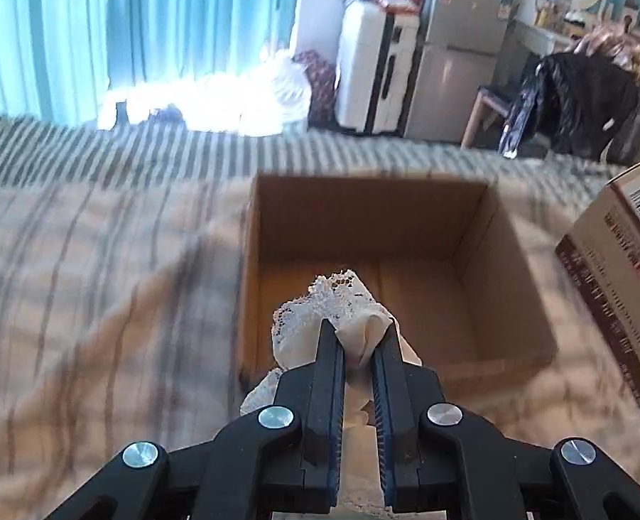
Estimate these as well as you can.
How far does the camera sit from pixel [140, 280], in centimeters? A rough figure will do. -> 36 cm
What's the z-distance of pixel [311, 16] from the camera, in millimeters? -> 1959 mm
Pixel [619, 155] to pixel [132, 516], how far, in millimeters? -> 2983 mm
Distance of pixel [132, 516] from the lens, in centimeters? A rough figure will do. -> 5 cm
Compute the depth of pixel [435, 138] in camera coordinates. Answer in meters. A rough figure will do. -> 2.06 m
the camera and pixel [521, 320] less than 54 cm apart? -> Yes
